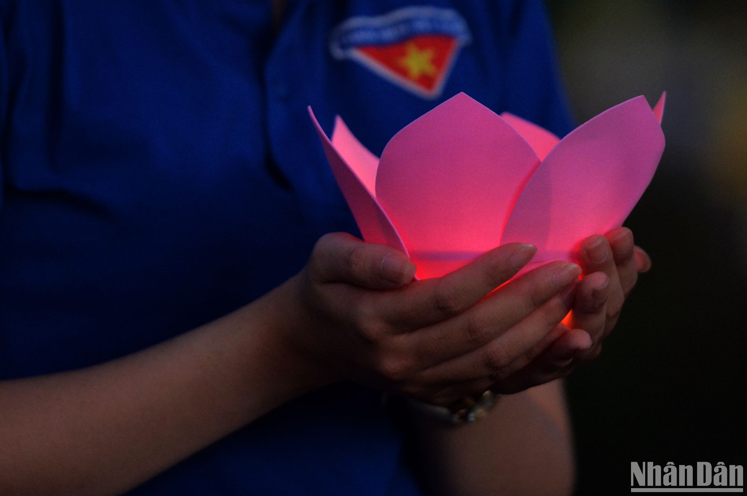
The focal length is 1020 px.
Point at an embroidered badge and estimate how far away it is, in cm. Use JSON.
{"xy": [404, 45], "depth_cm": 64.0}
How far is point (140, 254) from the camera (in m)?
0.558
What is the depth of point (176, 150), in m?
0.558
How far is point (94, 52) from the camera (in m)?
0.561
